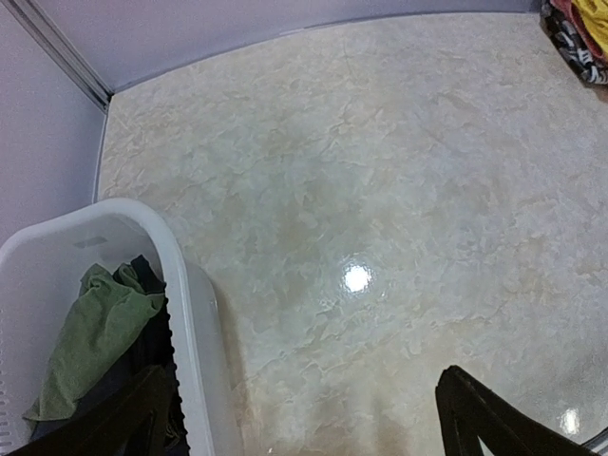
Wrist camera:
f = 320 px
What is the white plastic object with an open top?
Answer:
A laundry basket
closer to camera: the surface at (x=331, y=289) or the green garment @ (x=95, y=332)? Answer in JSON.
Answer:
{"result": "green garment @ (x=95, y=332)"}
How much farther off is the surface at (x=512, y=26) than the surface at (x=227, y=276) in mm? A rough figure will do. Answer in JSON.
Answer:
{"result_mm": 80}
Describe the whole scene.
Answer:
A white plastic basket holding green and dark cloth stands at the left on a shiny, cream marble-patterned surface. Pale panels line the back and left side, and a bundle of yellow, reddish and black-and-white patterned cloth sits in the top right corner. Two dark gripper fingers reach in from the bottom edge.
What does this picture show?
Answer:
It shows a gripper's view of a glossy marble-patterned surface with a white basket of clothes on the left and some colourful cloth in the far right corner.
